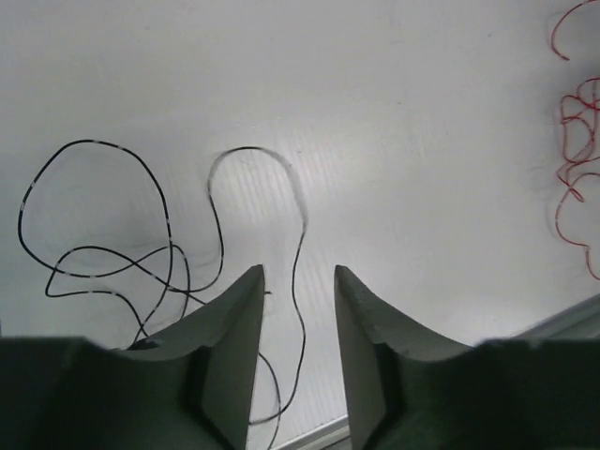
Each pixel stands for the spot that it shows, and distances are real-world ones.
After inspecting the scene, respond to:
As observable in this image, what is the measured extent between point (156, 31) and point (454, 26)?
21.3 cm

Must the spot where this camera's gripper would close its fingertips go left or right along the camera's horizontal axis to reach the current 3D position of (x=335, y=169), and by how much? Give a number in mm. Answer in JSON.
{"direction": "right", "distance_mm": 25}

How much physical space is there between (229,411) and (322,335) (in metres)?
0.178

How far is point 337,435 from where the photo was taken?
29.3 cm

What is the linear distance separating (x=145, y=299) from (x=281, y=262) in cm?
9.2

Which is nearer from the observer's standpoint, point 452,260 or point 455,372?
point 455,372

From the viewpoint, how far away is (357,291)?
125 millimetres

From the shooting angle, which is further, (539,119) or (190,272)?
(539,119)

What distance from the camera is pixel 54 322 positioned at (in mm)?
223

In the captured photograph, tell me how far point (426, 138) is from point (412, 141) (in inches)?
0.49

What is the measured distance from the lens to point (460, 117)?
0.286 m

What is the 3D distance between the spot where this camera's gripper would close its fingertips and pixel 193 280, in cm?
11.9

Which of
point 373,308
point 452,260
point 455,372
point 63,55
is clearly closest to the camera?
point 455,372

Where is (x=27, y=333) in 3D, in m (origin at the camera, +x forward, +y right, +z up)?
(0.219, -0.165, -0.062)

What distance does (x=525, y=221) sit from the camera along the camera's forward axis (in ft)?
1.045

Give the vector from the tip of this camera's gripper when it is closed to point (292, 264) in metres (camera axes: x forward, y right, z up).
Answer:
(0.112, -0.006, -0.007)

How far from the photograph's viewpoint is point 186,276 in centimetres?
24.2

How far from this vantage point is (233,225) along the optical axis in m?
0.246

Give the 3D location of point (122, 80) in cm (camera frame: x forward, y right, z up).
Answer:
(21.7, -10.7, 9.0)

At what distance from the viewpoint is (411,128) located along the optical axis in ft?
0.901

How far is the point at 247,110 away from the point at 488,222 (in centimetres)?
21.6

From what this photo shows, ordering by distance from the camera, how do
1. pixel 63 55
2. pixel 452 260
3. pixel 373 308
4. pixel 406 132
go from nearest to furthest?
1. pixel 373 308
2. pixel 63 55
3. pixel 406 132
4. pixel 452 260

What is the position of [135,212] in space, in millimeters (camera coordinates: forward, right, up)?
(228, -104, 11)

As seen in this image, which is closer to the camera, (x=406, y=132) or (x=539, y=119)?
(x=406, y=132)

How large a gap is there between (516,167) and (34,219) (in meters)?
0.353

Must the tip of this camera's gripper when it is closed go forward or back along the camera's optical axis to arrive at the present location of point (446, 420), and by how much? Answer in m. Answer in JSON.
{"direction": "back", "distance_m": 0.098}

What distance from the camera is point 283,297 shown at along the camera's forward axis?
263mm
